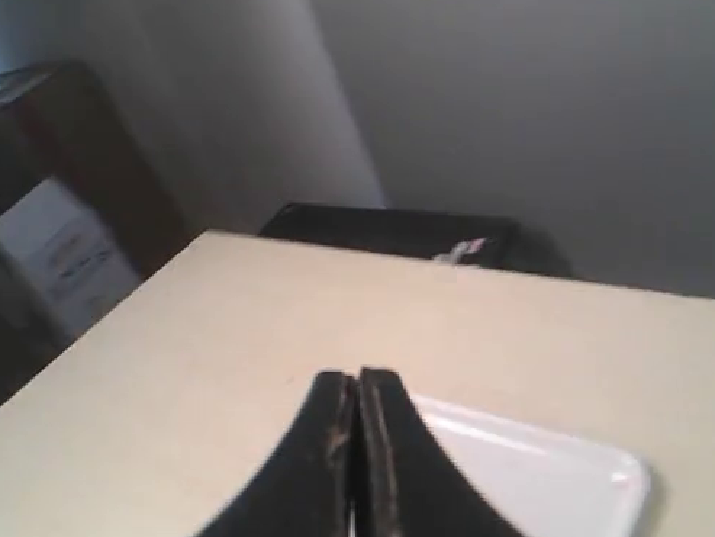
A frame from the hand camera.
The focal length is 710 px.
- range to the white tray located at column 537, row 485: 560 millimeters
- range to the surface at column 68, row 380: 994 millimeters
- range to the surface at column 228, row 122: 1533 millimeters
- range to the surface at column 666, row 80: 811 millimeters
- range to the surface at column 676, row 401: 572 millimeters
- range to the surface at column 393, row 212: 1422 millimeters
